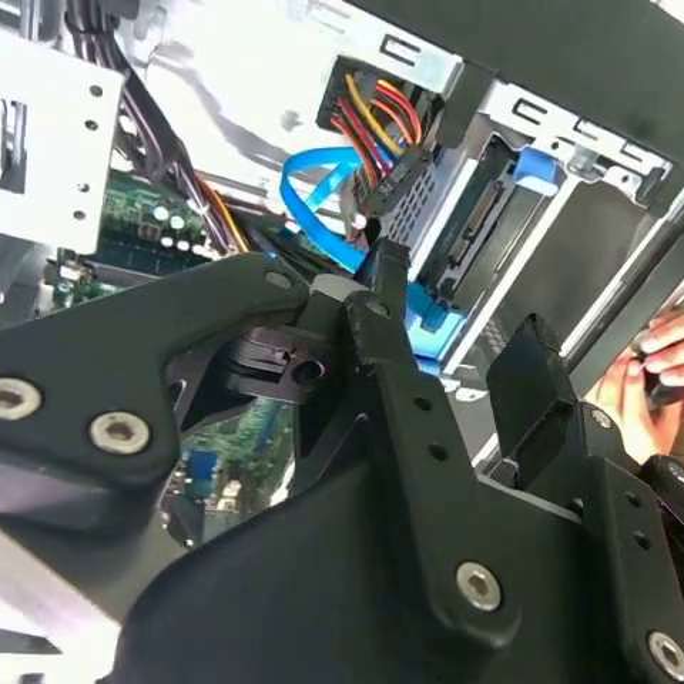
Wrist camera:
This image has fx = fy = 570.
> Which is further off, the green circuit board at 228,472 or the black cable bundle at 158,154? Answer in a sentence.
The green circuit board is further.
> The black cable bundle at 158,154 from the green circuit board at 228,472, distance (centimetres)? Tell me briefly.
Just about 33.4 centimeters.
